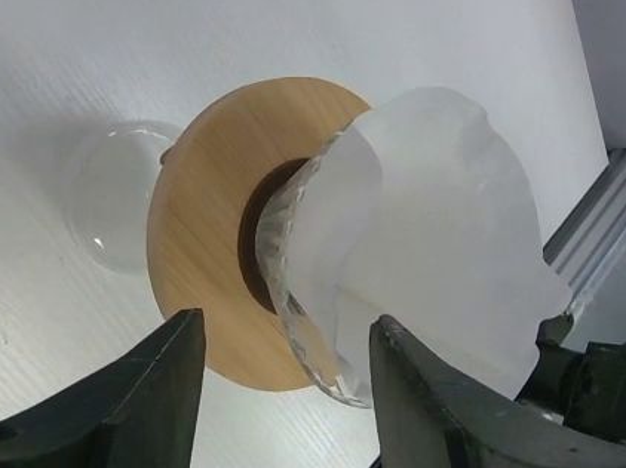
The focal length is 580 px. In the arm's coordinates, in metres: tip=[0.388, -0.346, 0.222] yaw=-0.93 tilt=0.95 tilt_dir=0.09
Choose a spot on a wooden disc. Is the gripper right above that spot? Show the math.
Wooden disc: pixel (267, 125)
Spot straight below the gripper: (185, 298)
Gap right in the picture ~ 0.031 m
Gap up in the picture ~ 0.058 m
Picture right, in the arm's axes = (cos(yaw), sin(yaw)) = (cos(-0.93), sin(-0.93)) = (0.598, -0.802)
Picture up, in the arm's axes = (-sin(yaw), cos(yaw)) = (0.802, 0.598)
Move = gap right * picture right + gap up * picture up = 0.031 * (0.598, -0.802) + 0.058 * (0.802, 0.598) = (0.065, 0.010) m
New position = tip + move = (0.388, -0.346) + (0.065, 0.010) = (0.453, -0.336) m
Length of the move = sqrt(0.065**2 + 0.010**2) = 0.066 m
Lined up (within 0.02 m)? 0.066 >= 0.02, so no
